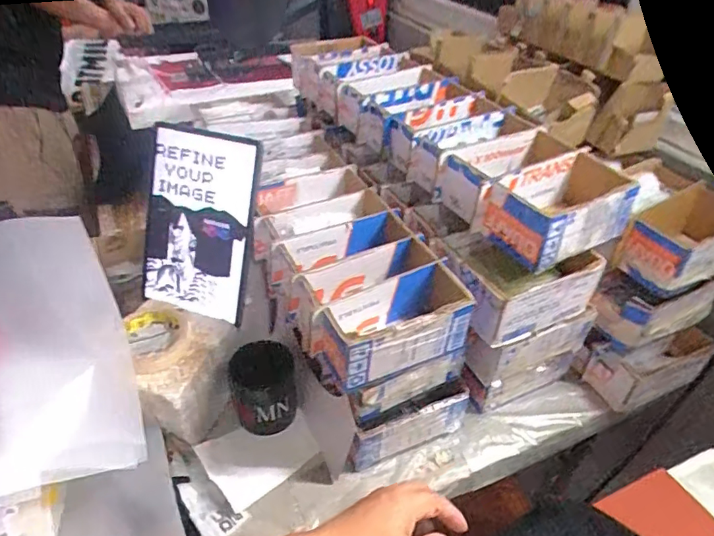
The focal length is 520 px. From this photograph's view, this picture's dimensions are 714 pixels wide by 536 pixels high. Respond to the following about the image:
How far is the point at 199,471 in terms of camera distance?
0.629 meters

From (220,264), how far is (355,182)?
0.780ft

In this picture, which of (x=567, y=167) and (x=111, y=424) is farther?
(x=567, y=167)

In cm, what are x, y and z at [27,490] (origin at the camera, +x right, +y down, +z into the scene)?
(-29.2, 19.7, 45.9)

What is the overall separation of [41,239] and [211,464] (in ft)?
1.114

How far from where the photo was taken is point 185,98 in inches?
50.93

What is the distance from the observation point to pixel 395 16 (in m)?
1.304

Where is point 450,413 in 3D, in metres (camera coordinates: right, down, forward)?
(0.119, 0.184, 0.656)

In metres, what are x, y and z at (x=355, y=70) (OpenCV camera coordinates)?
(-0.002, -0.336, 0.883)

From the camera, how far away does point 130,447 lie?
53.2 centimetres

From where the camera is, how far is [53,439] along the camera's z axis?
1.646 feet

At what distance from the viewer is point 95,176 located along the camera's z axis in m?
1.481

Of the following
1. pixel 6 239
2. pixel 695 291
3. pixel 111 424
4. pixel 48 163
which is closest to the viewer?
pixel 111 424

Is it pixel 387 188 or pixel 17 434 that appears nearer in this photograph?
pixel 17 434

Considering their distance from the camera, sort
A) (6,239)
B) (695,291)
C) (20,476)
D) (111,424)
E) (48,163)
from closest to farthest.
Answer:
(20,476) < (111,424) < (6,239) < (695,291) < (48,163)

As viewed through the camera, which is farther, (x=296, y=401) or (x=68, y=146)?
(x=68, y=146)

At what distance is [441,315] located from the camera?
52.7 cm

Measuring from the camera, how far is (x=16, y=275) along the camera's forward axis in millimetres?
589

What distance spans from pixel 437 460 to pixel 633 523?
246 mm

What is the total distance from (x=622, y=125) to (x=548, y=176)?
0.642 ft

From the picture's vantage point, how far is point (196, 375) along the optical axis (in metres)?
0.624

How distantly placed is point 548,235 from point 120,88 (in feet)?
4.743

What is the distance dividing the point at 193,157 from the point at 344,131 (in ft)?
0.868
